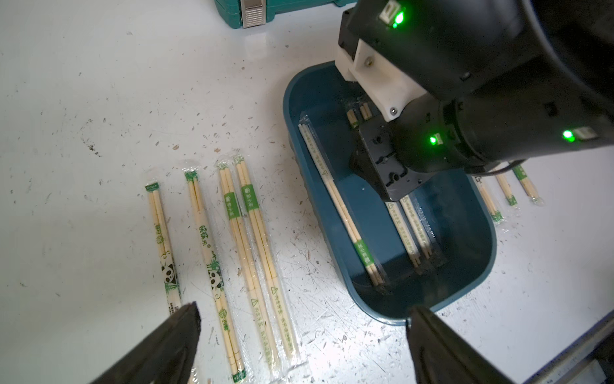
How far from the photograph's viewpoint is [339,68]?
215mm

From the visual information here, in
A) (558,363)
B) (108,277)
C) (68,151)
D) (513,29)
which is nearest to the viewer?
(513,29)

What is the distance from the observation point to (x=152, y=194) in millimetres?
234

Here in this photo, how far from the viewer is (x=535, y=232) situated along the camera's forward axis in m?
0.30

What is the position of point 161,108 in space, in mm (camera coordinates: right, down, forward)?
(-172, -93, 259)

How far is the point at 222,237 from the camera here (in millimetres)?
238

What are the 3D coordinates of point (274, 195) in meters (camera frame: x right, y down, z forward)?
(-0.037, 0.004, 0.257)

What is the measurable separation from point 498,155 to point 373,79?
10.8 centimetres

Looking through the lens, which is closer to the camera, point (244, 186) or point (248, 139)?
point (244, 186)

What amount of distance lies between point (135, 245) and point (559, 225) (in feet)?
1.75

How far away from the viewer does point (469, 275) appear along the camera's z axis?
21.3 centimetres

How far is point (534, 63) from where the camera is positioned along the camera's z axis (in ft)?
0.29

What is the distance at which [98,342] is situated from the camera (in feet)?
0.65

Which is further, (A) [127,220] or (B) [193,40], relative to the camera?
(B) [193,40]

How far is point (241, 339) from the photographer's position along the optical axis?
21.6cm

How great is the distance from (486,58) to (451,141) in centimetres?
5.3

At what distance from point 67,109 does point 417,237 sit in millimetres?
422

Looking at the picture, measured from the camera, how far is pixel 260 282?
232 mm

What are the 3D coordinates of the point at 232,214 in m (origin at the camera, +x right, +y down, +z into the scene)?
(-0.081, 0.023, 0.239)

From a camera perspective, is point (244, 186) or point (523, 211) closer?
point (244, 186)

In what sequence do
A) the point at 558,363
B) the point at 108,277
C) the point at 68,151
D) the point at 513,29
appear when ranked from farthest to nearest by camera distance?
the point at 558,363, the point at 68,151, the point at 108,277, the point at 513,29

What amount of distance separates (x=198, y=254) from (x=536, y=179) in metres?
0.46

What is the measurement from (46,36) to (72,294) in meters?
0.28
